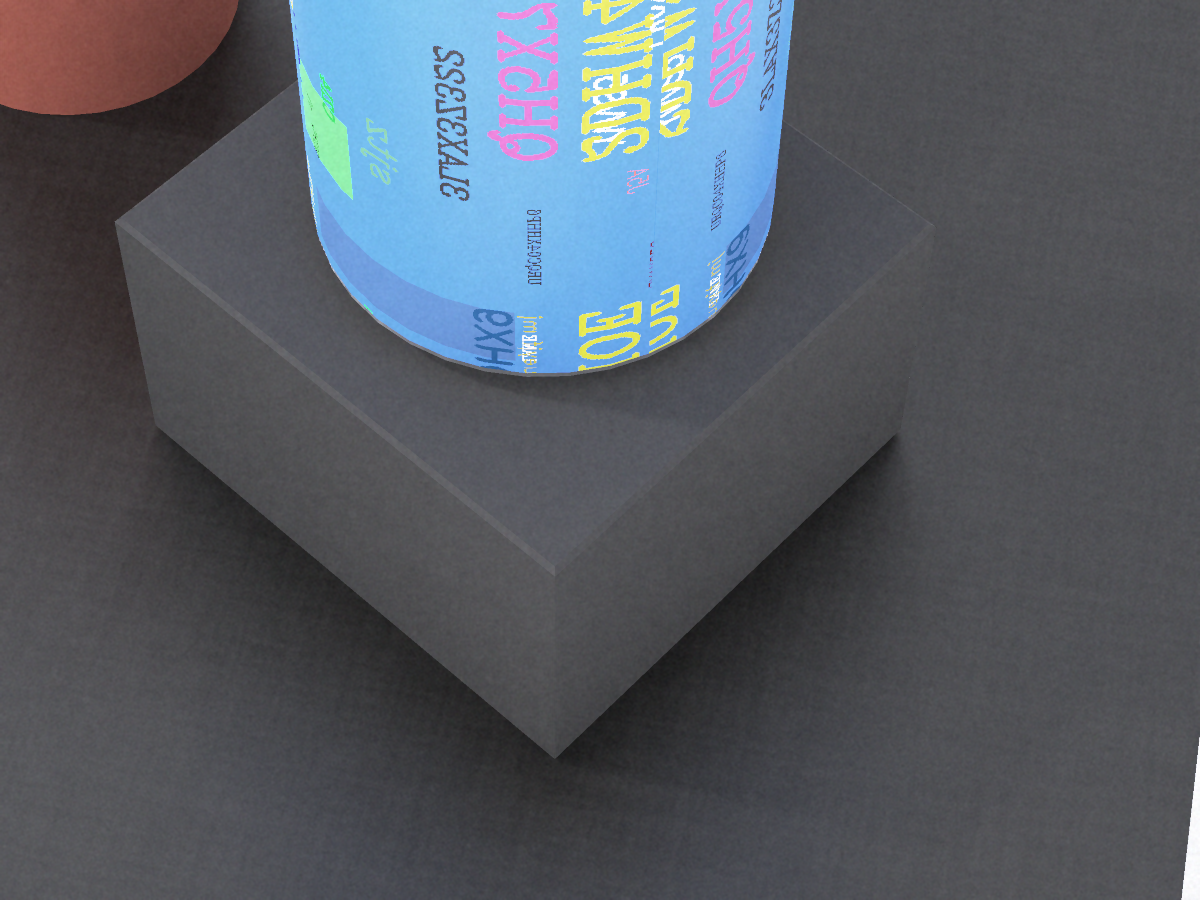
I'd like the distance from the camera to the surface at (171, 550). Round it.
Answer: roughly 0.46 meters
I'd like the distance from the camera to the surface at (972, 106). Round it.
Answer: roughly 0.51 meters
I'd like the distance from the camera to the surface at (102, 494). Round it.
Answer: roughly 0.46 meters
I'd like the distance from the camera to the surface at (301, 212). Round it.
Answer: roughly 0.43 meters
I'd like the distance from the camera to the surface at (772, 31). Round it.
Answer: roughly 0.37 meters
I'd like the distance from the camera to the surface at (149, 184). Round it.
Answer: roughly 0.50 meters
The surface at (154, 409) is how far from the camera? Round it.
Answer: roughly 0.47 meters
